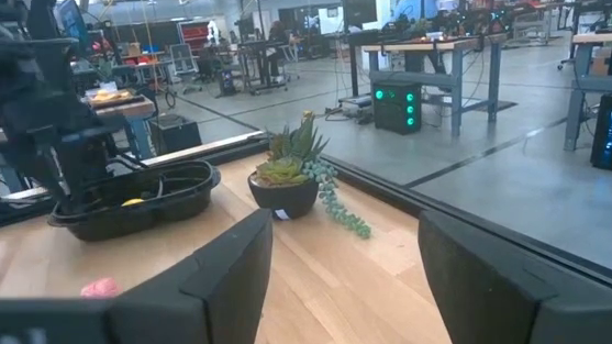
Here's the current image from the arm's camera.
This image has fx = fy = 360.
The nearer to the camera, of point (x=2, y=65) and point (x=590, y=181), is point (x=2, y=65).
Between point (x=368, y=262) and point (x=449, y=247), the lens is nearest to point (x=449, y=247).
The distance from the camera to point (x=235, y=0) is 433 centimetres.
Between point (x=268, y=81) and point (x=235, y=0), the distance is 103 centimetres.
